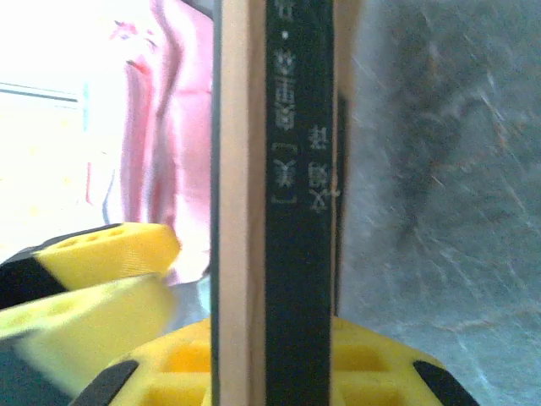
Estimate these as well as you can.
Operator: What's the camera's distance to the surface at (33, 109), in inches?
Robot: 29.6 inches.
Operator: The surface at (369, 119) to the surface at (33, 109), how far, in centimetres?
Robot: 84.5 centimetres.
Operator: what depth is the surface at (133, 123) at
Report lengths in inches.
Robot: 11.8 inches.
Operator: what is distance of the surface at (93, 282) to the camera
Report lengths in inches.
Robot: 6.3 inches.
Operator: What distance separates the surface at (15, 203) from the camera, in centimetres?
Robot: 70.1 centimetres.
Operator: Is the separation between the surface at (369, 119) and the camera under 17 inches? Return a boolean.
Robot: True
